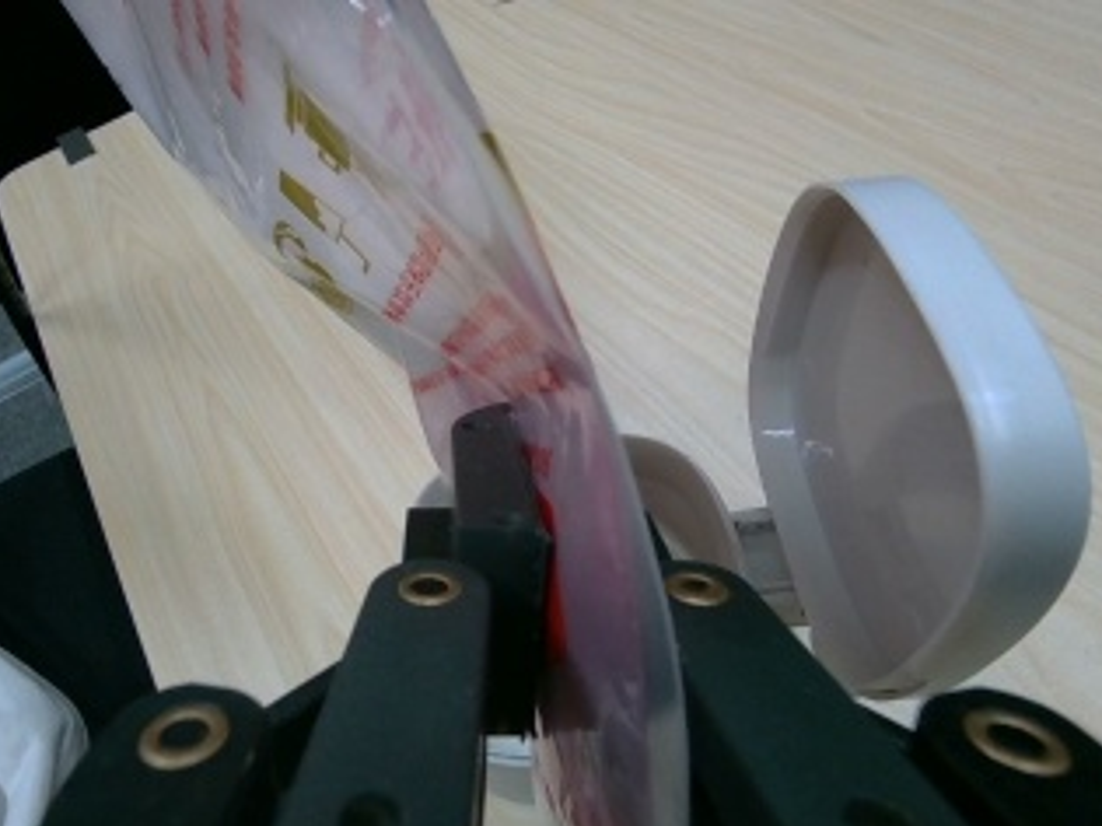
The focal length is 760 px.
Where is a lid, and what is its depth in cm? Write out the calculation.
Location: (921, 449)
Opposite edges: (836, 188), (986, 658)
Span in pixels = sqrt((986 - 836)^2 + (658 - 188)^2) = 493 px
Real span: about 7.2 cm
Depth = focal length * real span / span in pixels = 760 * 7.2 / 493 = 11.1 cm
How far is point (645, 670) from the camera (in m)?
0.06
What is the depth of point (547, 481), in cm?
8.7
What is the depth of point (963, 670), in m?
0.11
